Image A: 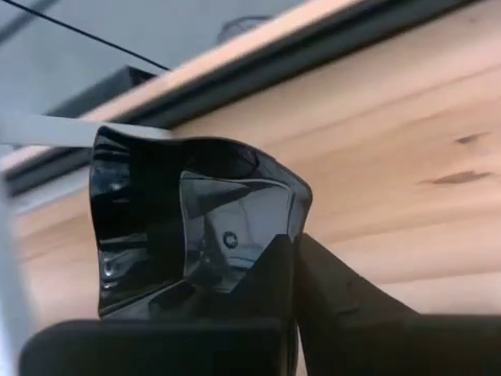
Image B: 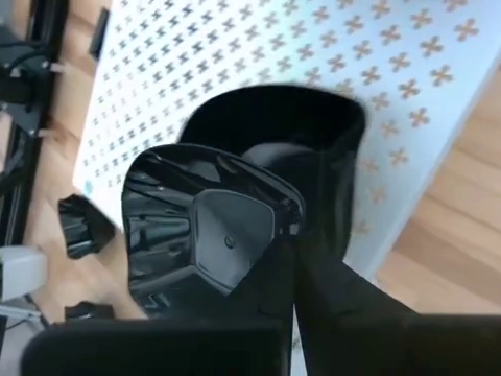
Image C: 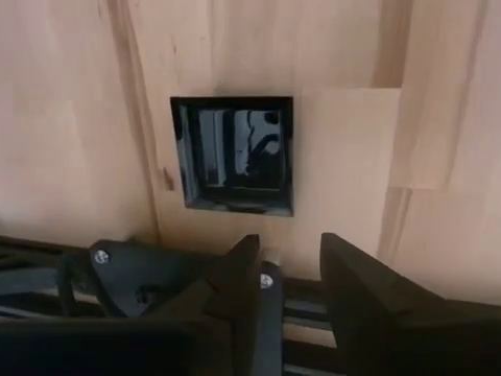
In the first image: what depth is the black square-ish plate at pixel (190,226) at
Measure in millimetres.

About 130 mm.

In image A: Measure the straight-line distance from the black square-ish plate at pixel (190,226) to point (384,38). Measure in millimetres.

Just about 148 mm.

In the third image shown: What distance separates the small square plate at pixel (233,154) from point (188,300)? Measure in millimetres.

Estimated: 116 mm.

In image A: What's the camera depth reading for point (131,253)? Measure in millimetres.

It's roughly 131 mm from the lens.

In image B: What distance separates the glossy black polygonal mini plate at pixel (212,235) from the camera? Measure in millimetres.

Close to 119 mm.

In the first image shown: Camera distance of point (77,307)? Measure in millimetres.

The depth is 306 mm.

